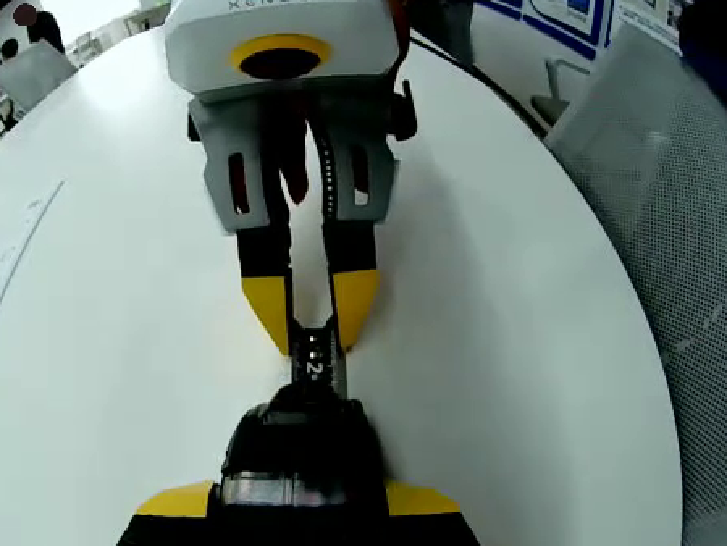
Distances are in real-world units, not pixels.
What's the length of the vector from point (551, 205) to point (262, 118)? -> 24.4 centimetres
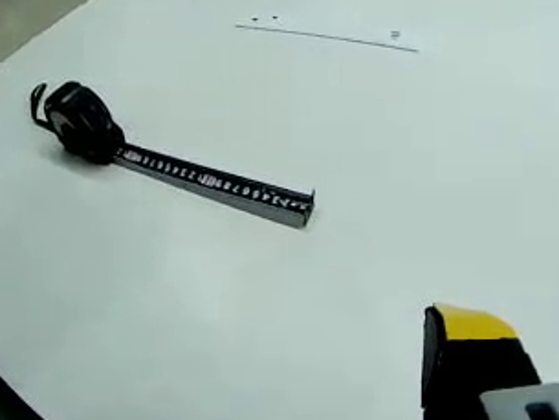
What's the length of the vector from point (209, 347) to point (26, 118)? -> 42.9 centimetres
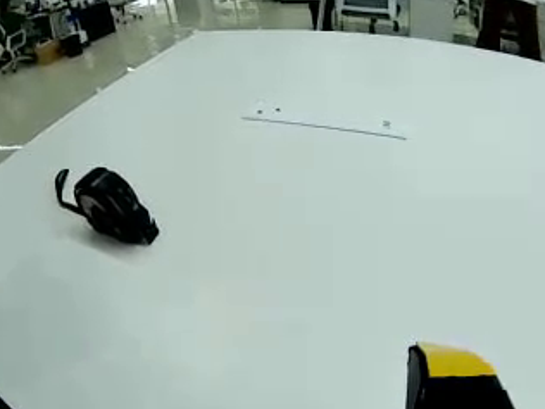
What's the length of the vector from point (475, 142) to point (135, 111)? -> 66.5 centimetres
